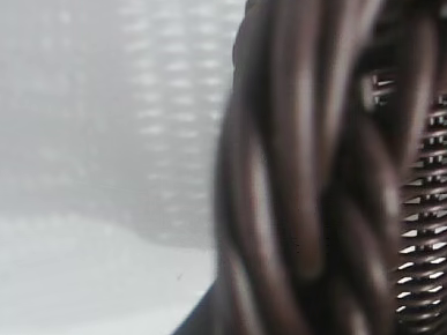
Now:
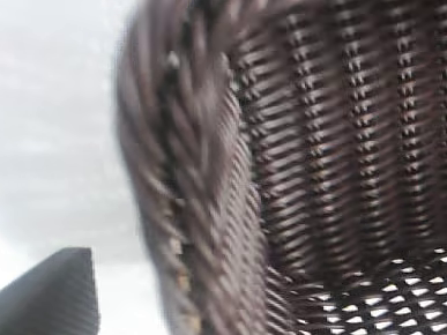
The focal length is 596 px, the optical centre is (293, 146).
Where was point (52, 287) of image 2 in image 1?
on the gripper
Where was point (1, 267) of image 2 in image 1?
out of view
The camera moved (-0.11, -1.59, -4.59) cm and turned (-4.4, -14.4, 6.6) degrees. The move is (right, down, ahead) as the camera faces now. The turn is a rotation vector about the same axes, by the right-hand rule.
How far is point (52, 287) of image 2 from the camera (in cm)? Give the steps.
Same point in image 1: it moves with the camera, so can't triangulate
Depth ≈ 10.0 cm
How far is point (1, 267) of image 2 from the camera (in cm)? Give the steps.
Same point in image 1: out of view, so can't triangulate
Depth ≈ 23.7 cm
